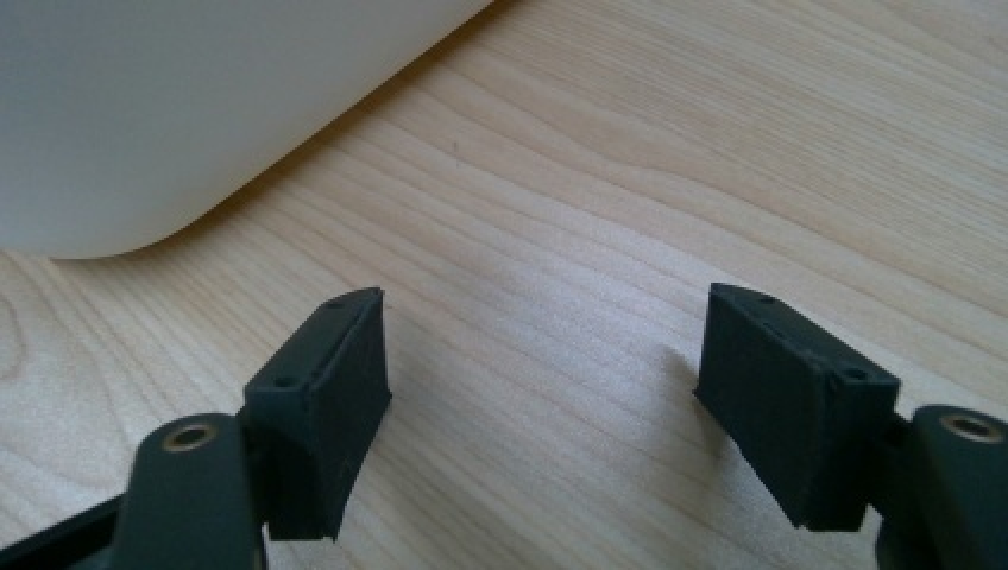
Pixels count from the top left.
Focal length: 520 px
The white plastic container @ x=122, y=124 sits 4 inches from the camera.
